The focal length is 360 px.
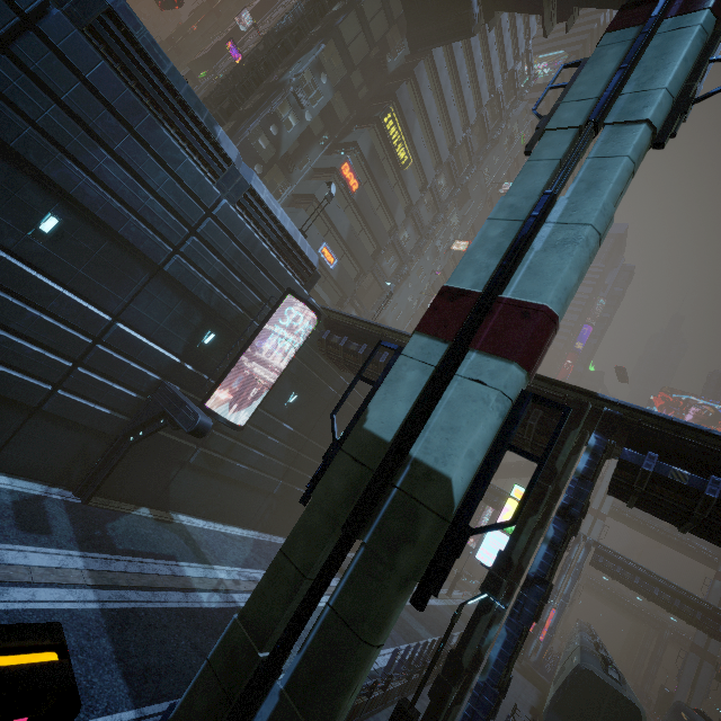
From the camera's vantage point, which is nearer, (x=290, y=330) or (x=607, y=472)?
(x=290, y=330)

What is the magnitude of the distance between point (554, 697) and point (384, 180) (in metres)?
36.7

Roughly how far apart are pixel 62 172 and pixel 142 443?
9.57 m

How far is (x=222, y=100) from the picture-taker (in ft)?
80.0

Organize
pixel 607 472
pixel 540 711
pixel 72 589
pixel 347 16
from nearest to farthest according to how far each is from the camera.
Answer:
pixel 72 589, pixel 540 711, pixel 347 16, pixel 607 472

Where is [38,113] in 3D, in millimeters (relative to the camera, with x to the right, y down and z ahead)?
(-8643, -6645, 9688)

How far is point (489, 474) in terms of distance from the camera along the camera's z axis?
5152 mm

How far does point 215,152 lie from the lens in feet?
44.3

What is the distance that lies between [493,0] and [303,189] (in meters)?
18.8

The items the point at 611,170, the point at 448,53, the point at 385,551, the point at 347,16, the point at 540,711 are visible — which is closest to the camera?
the point at 385,551

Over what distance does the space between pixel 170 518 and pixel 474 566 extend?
56230 mm

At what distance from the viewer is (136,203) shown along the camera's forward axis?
11844 millimetres

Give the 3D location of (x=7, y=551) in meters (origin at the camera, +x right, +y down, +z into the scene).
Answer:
(-8.82, 4.77, 9.00)

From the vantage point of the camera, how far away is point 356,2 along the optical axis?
1064 inches

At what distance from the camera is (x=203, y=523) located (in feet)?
57.1

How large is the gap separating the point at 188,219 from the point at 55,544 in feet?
36.1

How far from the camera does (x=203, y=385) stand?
15398 mm

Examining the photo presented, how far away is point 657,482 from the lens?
10.0 metres

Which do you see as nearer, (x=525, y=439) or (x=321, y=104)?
(x=525, y=439)

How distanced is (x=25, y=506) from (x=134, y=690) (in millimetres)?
6702

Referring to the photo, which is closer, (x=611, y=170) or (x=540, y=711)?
(x=611, y=170)

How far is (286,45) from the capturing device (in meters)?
25.8

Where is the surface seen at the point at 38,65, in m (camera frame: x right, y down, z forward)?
(-8.41, -7.71, 9.43)
